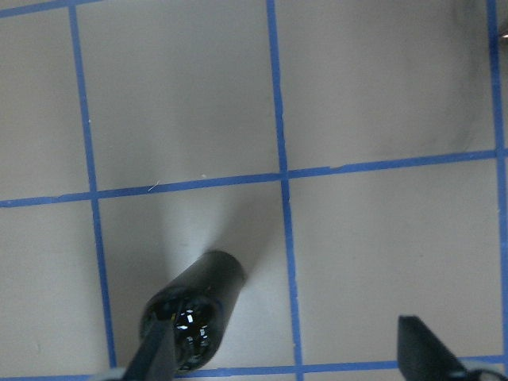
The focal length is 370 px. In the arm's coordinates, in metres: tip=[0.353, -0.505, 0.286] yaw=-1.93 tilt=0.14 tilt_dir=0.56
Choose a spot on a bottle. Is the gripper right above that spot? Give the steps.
Bottle: pixel (198, 301)
Spot straight below the gripper: (292, 236)
Offset right in the picture ≈ -0.078 m
Offset up in the picture ≈ -0.037 m
Picture right, in the arm's axes = (cos(yaw), sin(yaw)) = (cos(-1.93), sin(-1.93)) = (-0.352, -0.936)
Picture up, in the arm's axes = (-sin(yaw), cos(yaw)) = (0.936, -0.352)
Move = offset right × picture right + offset up × picture up = -0.078 × (-0.352, -0.936) + (-0.037) × (0.936, -0.352) = (-0.007, 0.086) m
New position = tip + move = (0.353, -0.505) + (-0.007, 0.086) = (0.346, -0.419) m
Distance to move = √((-0.007)² + 0.086²) = 0.086 m
Lined up (within 0.02 m)? 0.086 ≥ 0.02, so no
